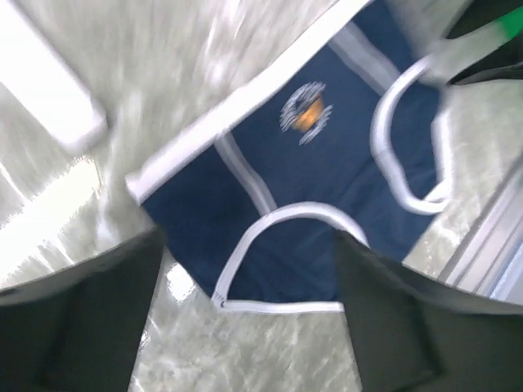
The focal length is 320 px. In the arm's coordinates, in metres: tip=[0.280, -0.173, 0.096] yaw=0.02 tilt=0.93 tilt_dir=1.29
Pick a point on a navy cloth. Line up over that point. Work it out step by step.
Navy cloth: at (202, 207)
Where the gripper would land: (208, 221)
Offset right in the image ≈ -0.004 m
Offset up in the image ≈ 0.010 m
Image right, in the arm's axes = (cos(yaw), sin(yaw)) = (cos(0.02), sin(0.02)) = (1.000, 0.020)
Image up, in the arm's axes = (-sin(yaw), cos(yaw)) = (-0.020, 1.000)
Move = offset right · image right + offset up · image up = -0.004 · (1.000, 0.020) + 0.010 · (-0.020, 1.000) = (-0.004, 0.010) m
New position = tip + move = (0.280, -0.173) + (-0.004, 0.010) = (0.276, -0.163) m
Distance to move = √((-0.004)² + 0.010²) = 0.011 m
Lined up before moving (within 0.02 m)? 0.011 < 0.02, so yes
